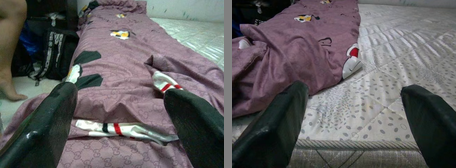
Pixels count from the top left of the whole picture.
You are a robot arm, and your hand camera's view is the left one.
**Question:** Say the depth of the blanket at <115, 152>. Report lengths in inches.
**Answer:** 7.1 in.

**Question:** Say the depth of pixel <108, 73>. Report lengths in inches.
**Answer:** 13.4 in.

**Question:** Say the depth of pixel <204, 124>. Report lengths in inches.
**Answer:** 2.5 in.

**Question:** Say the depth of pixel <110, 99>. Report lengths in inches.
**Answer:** 8.1 in.

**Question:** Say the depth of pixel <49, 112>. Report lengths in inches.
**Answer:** 2.4 in.

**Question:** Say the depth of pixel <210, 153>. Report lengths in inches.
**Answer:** 2.4 in.

